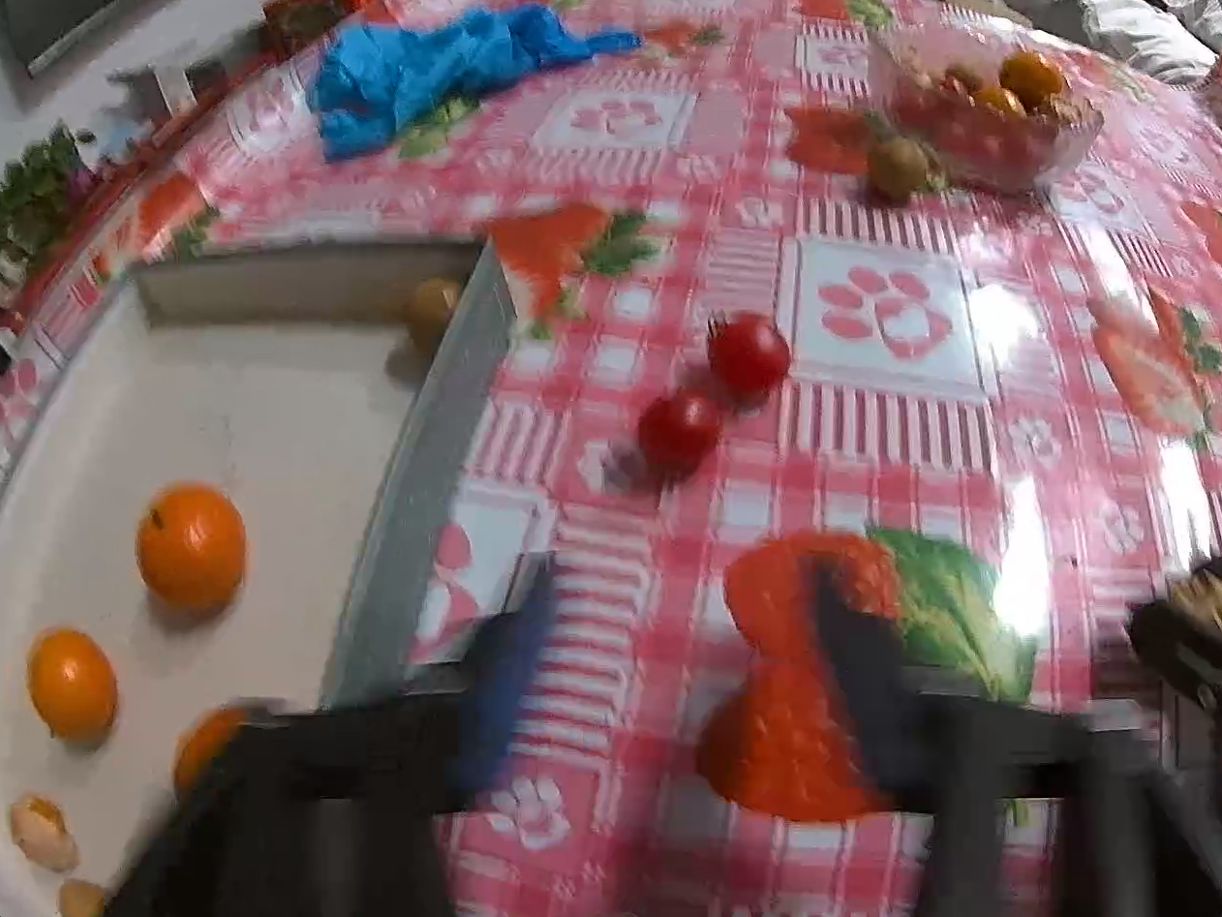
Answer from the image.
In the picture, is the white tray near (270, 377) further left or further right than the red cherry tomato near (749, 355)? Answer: Left
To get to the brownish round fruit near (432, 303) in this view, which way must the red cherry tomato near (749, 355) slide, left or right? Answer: Left
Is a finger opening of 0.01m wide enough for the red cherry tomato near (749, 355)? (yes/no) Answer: No
